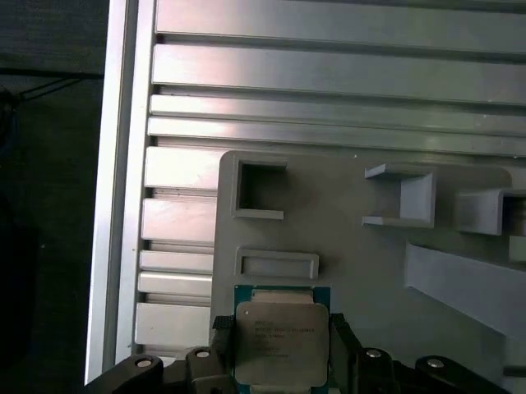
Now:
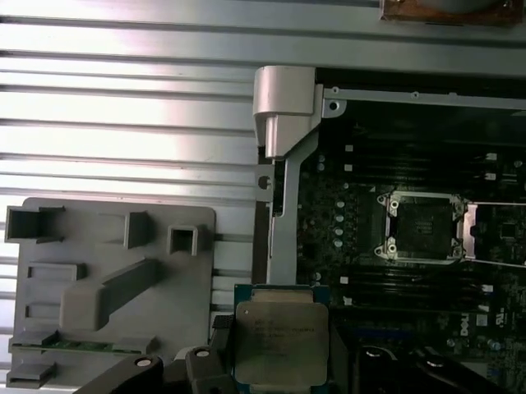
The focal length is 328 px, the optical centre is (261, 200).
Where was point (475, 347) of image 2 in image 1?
out of view
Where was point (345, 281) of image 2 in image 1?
out of view
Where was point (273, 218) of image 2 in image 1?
out of view
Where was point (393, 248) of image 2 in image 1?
out of view
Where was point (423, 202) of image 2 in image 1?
out of view
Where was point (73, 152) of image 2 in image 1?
[292, 84]
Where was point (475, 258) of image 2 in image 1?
out of view
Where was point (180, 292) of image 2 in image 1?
hidden
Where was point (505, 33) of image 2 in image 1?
out of view
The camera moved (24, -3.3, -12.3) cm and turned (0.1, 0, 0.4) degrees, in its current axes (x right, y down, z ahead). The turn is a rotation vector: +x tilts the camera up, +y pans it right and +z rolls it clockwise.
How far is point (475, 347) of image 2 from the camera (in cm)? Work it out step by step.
Match in image 1: out of view, so can't triangulate
Depth by eye ≈ 34.5 cm
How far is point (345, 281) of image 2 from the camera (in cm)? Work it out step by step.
Match in image 1: out of view, so can't triangulate
Depth by eye ≈ 33.7 cm
